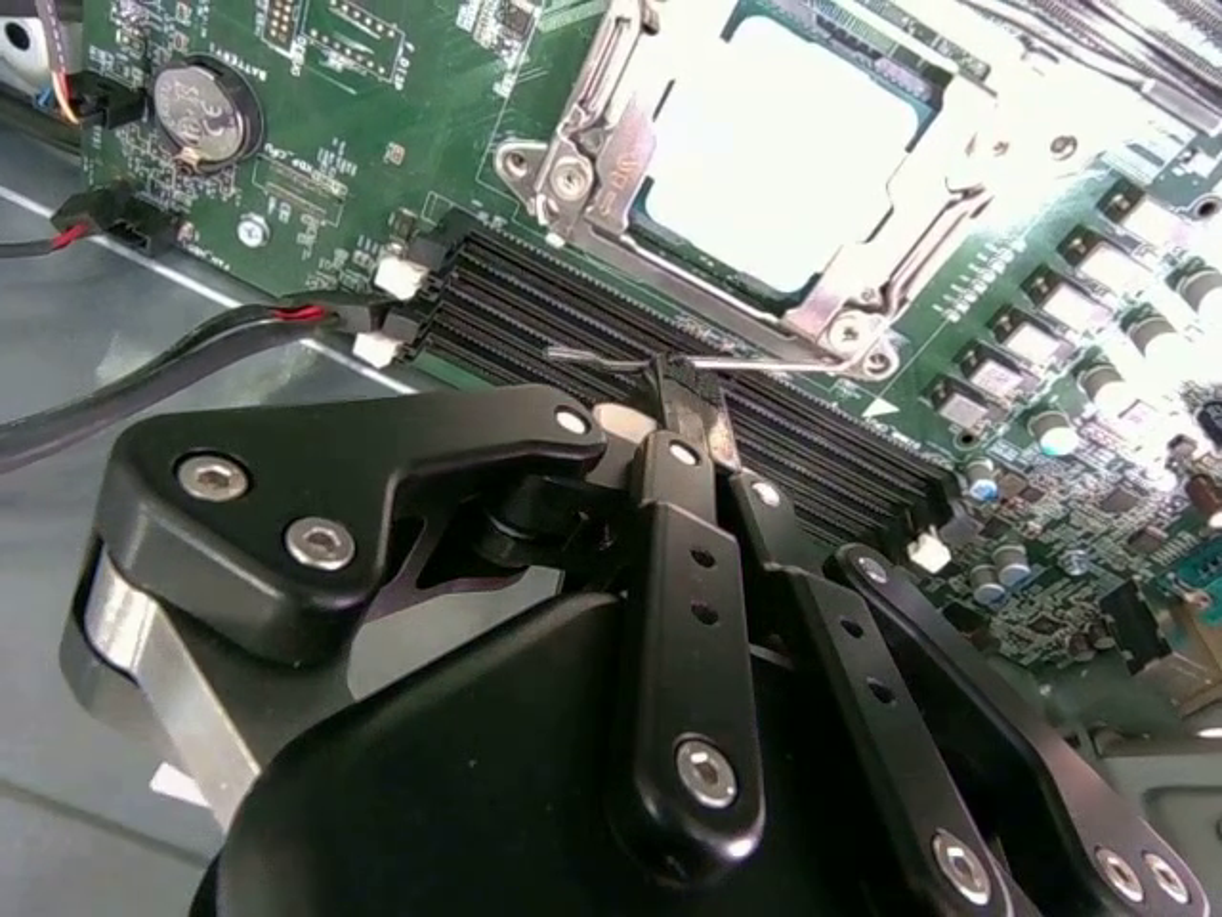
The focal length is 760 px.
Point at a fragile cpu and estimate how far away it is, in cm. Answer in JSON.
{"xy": [783, 144], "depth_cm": 14.5}
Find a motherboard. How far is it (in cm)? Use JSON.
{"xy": [363, 136], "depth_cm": 16.6}
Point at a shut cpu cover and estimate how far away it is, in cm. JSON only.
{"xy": [587, 144], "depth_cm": 15.4}
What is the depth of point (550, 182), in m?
0.159
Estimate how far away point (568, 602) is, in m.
0.087
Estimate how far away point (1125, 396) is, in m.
0.164
